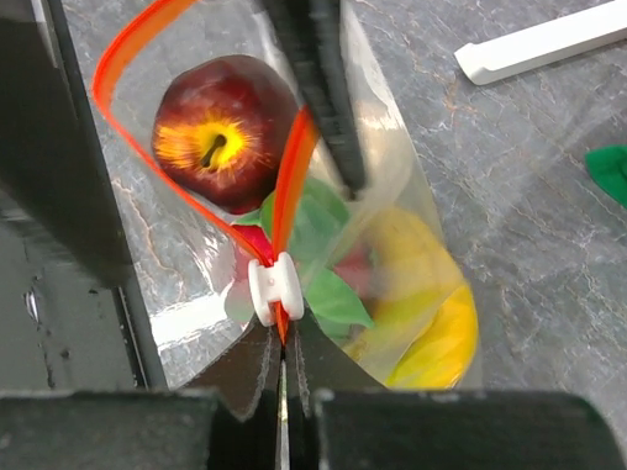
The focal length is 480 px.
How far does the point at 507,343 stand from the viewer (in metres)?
0.348

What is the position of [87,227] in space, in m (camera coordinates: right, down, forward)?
(-0.045, -0.001, 0.094)

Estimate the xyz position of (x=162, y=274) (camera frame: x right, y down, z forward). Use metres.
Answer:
(-0.119, 0.031, 0.375)

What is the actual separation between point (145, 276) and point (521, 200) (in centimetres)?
30.4

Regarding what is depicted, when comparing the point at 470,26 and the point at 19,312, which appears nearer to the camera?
the point at 19,312

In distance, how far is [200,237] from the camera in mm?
385

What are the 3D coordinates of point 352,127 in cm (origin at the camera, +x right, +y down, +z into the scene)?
(0.6, -1.8, 8.0)

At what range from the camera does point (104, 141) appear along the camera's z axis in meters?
0.424

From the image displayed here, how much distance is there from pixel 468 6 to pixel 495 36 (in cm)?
4.2

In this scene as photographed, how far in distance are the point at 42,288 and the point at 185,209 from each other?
5.08 inches

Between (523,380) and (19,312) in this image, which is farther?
(19,312)

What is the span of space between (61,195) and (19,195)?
0.41 inches

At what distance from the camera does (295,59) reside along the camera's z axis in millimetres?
71

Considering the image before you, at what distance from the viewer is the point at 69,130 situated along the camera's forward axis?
99mm

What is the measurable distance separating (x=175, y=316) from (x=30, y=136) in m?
0.292

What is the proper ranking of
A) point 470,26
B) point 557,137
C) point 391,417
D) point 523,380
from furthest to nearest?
point 470,26 > point 557,137 > point 523,380 > point 391,417

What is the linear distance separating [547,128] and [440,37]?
0.129 metres

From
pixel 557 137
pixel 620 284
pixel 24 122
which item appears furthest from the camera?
pixel 557 137

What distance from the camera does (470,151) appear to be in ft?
1.334

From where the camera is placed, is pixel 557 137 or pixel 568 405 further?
pixel 557 137

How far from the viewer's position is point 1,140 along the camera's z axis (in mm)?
79

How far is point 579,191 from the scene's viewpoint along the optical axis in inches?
15.35

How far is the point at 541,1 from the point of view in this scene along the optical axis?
18.27 inches
